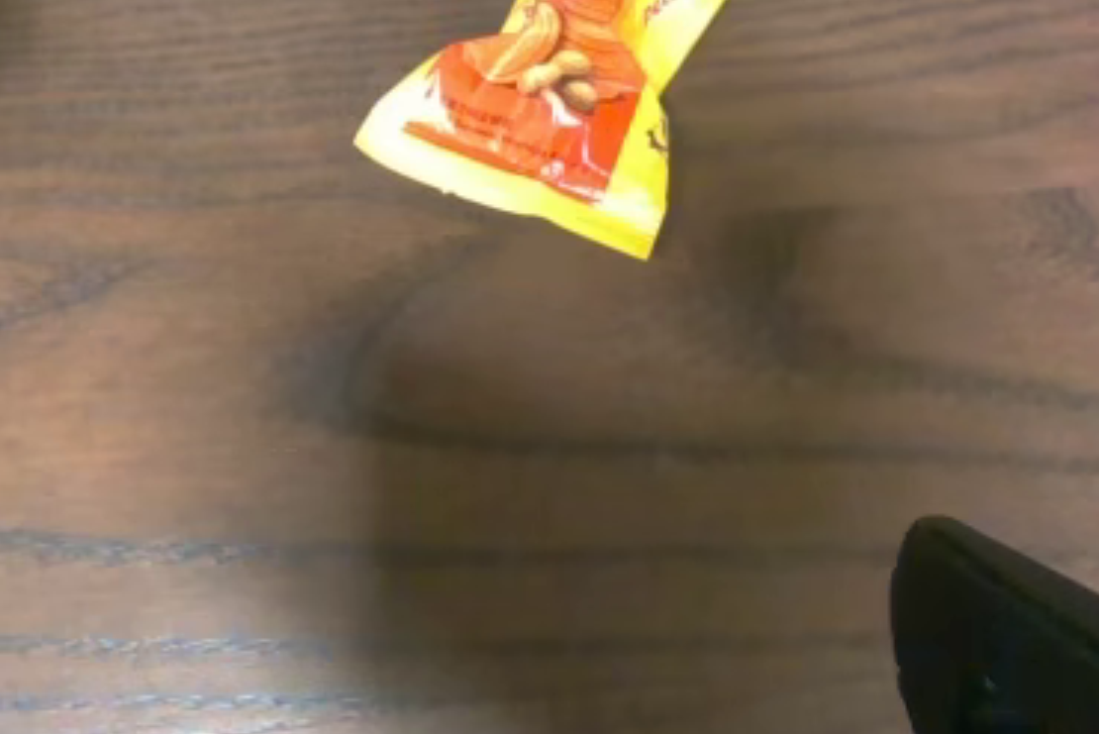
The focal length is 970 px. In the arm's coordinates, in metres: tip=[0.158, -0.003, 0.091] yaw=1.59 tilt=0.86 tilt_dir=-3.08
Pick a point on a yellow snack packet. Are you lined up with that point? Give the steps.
Yellow snack packet: pixel (524, 117)
Going straight down, the gripper lands at: (439, 637)
Gap right in the image: about 0.018 m
Gap up in the image: about 0.098 m
Image right, in the arm's axes = (cos(yaw), sin(yaw)) = (cos(1.59), sin(1.59)) = (-0.019, 1.000)
Image up, in the arm's axes = (-sin(yaw), cos(yaw)) = (-1.000, -0.019)
Move = gap right * image right + gap up * image up = 0.018 * (-0.019, 1.000) + 0.098 * (-1.000, -0.019) = (-0.098, 0.016) m
Target = tip + move = (0.158, -0.003) + (-0.098, 0.016) = (0.060, 0.013) m
Distance to move = sqrt((-0.098)^2 + 0.016^2) = 0.099 m
Lined up (within 0.02 m)? 0.099 >= 0.02, so no
